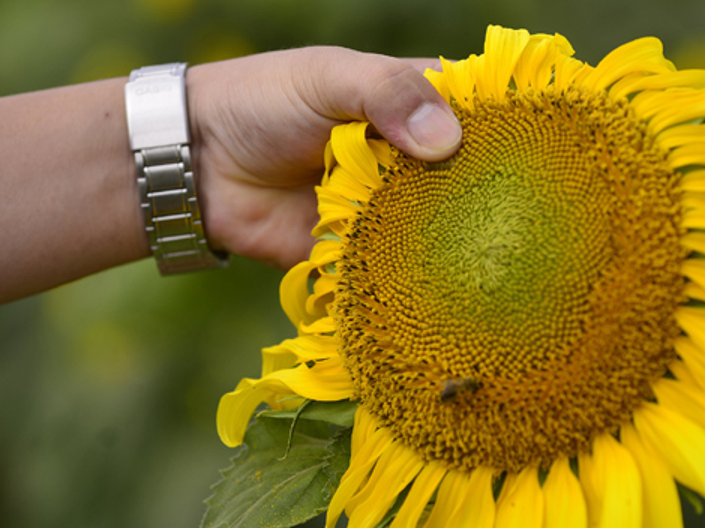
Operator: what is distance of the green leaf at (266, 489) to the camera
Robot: 38.8 cm
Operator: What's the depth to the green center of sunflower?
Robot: 35.2 cm
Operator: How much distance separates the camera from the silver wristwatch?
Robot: 47.2 cm
